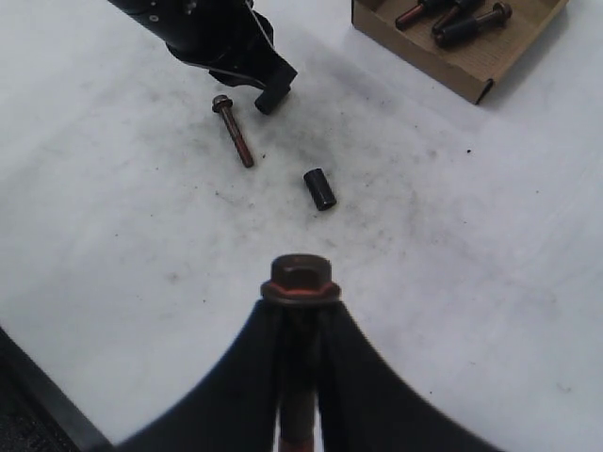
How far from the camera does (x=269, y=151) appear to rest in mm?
429

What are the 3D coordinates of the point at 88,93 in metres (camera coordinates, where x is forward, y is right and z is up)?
(0.463, -0.214, 0.112)

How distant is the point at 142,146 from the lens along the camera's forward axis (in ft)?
1.443

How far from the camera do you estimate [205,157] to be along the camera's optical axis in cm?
43.1

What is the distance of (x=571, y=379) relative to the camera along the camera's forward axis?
1.151 feet

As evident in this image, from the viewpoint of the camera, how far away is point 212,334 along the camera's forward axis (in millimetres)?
380

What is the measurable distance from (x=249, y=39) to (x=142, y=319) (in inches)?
9.49

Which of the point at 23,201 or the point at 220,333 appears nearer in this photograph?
the point at 220,333

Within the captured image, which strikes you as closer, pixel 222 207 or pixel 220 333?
pixel 220 333

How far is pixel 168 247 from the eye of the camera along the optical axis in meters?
0.406

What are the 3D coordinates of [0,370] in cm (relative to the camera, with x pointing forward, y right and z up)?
(37.9, -24.7, -13.4)

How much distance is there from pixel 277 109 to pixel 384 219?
0.147 meters

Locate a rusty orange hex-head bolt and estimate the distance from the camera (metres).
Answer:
(300, 281), 0.117 metres

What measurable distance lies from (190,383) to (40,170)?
245 mm

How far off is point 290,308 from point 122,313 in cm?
32.4

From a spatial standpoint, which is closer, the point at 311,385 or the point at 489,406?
the point at 311,385

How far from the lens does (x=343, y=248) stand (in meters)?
0.395

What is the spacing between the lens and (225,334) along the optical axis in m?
0.379
